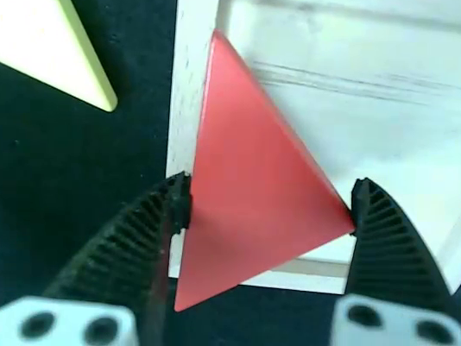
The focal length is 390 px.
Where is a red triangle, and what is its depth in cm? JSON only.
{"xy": [246, 191], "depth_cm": 11.8}
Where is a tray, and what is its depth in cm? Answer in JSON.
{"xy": [393, 61], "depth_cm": 11.9}
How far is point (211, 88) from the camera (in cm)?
10.6
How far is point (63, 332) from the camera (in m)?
0.07
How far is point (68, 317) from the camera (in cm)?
7.2
